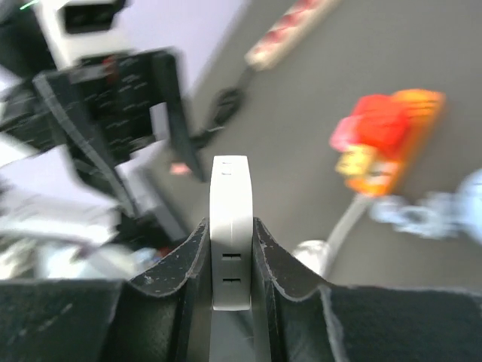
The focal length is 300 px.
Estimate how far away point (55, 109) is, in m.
0.22
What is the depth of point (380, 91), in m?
0.48
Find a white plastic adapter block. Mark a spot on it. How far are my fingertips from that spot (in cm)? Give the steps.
Where the fingertips would meet: pixel (233, 223), depth ≈ 14.9 cm
White plastic adapter block: pixel (230, 192), depth ≈ 11.8 cm
Ahead = object depth - fingertip depth = 11.8 - 14.9 = -3.1 cm
Right of the fingertips ≈ -0.1 cm
Down from the fingertips ≈ -1.6 cm
Straight-line distance = √(ahead² + right² + down²) = √((-3.1)² + (-0.1)² + (-1.6)²) = 3.5 cm
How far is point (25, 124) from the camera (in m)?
0.31
